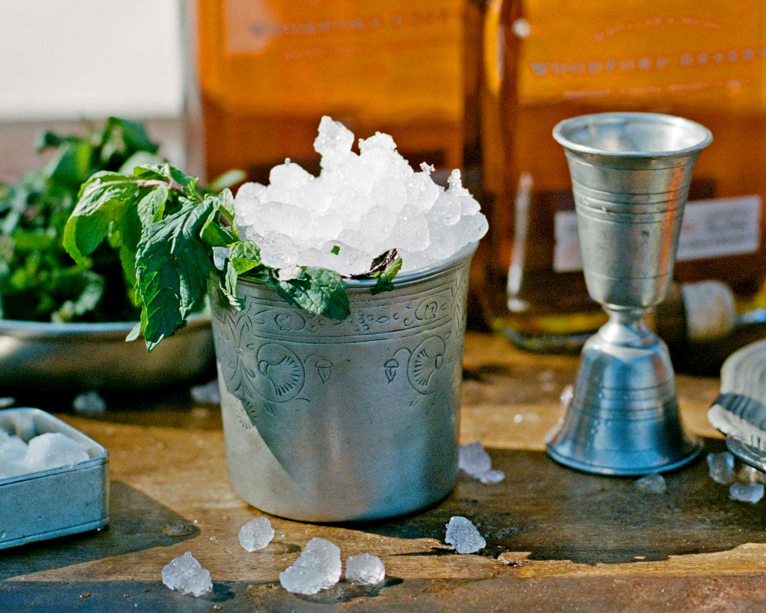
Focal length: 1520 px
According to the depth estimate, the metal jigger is 0.473 m from the camera.
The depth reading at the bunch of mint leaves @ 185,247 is 0.434 m.
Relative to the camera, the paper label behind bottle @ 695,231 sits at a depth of 0.592 m.
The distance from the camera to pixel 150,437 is 0.521 m.
